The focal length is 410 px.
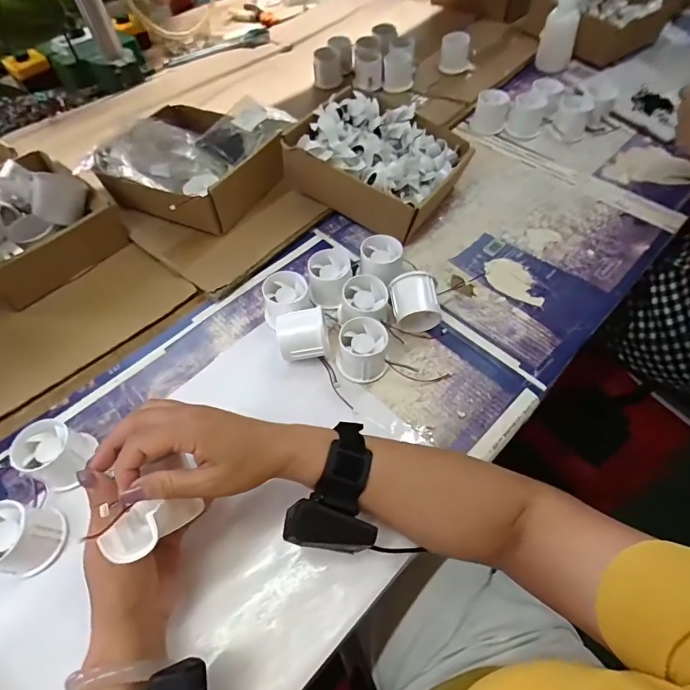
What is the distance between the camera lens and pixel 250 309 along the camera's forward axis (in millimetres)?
517

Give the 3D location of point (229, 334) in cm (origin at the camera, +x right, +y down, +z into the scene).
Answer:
(-13.9, -1.3, 49.8)

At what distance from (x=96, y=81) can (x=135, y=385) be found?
0.775 m

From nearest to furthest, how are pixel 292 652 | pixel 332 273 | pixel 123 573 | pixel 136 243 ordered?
pixel 123 573 → pixel 292 652 → pixel 332 273 → pixel 136 243

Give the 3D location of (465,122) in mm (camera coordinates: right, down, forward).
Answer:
(214, -394, 742)

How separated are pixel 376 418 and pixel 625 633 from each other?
25.2 centimetres

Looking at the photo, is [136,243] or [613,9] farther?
[613,9]

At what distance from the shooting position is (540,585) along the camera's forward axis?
0.305m

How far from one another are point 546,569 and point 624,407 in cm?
66.1

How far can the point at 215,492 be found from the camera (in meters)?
0.300

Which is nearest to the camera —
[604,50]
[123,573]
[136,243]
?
[123,573]

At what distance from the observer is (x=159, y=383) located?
18.48 inches

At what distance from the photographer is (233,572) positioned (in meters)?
0.358

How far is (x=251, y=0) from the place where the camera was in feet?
3.671

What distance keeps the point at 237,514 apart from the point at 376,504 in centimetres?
13.3

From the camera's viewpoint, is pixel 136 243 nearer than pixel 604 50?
Yes

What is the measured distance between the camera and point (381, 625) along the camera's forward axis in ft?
1.589

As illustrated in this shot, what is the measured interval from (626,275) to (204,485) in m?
0.554

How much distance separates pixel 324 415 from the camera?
43.6 centimetres

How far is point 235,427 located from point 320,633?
18.6cm

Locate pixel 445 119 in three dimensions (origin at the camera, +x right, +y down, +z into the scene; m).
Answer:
(0.179, -0.400, 0.744)

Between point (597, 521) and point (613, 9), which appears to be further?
point (613, 9)

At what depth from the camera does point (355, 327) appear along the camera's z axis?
1.482 ft
